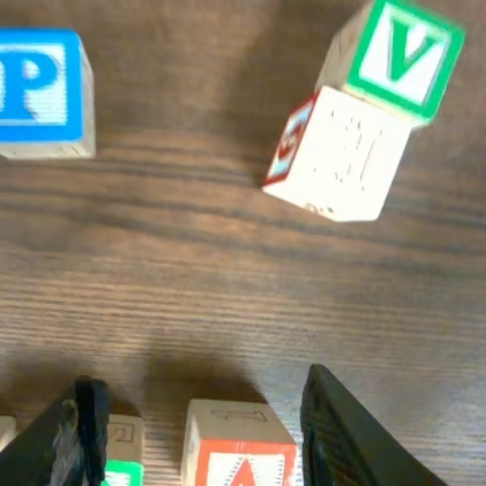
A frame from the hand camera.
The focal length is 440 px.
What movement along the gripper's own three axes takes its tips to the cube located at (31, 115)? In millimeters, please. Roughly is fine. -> 43 mm to the left, 51 mm up and 53 mm forward
